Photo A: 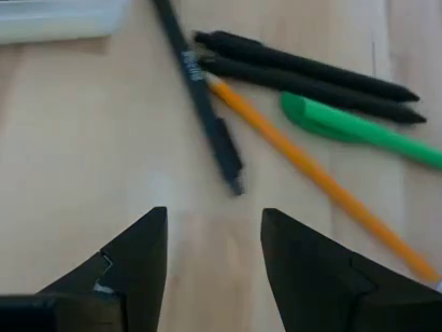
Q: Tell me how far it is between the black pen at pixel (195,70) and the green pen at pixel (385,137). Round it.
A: 11 cm.
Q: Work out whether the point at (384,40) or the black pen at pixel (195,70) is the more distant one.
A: The point at (384,40).
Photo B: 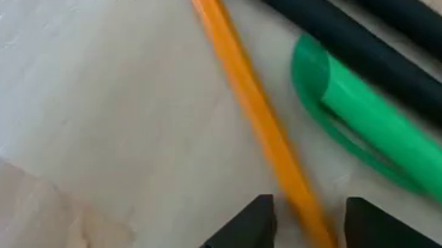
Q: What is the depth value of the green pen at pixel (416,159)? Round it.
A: 9 cm.
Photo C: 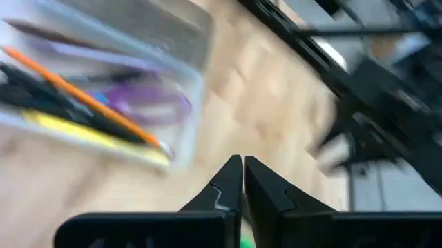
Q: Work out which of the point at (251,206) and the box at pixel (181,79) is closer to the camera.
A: The point at (251,206).
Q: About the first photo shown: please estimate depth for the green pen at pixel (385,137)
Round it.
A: 20 cm.
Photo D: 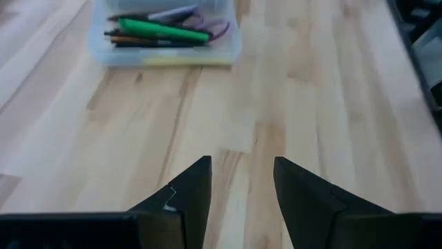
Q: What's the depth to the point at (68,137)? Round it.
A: 26 cm.
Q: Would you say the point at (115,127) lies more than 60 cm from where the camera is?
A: Nope.
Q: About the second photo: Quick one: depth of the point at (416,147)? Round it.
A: 9 cm.
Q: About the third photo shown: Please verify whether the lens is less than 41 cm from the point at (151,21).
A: Yep.
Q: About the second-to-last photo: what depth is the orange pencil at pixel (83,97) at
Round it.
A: 21 cm.
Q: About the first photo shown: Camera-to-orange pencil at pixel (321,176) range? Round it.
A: 19 cm.
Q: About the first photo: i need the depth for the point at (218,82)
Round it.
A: 19 cm.
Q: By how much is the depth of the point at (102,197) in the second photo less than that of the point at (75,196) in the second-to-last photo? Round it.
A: 9 cm.
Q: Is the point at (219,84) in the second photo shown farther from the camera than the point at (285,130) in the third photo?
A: Nope.
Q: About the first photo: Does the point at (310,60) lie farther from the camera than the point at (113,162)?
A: Yep.
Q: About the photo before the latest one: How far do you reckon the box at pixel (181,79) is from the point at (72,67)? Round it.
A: 12 cm.
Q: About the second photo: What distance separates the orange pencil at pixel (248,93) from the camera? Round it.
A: 10 cm.
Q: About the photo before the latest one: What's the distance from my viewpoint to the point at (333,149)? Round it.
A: 44 cm.
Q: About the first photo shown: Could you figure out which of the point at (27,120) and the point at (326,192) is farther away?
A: The point at (326,192).
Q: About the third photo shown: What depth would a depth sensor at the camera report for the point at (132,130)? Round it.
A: 23 cm.
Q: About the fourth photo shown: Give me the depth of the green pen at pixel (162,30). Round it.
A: 33 cm.
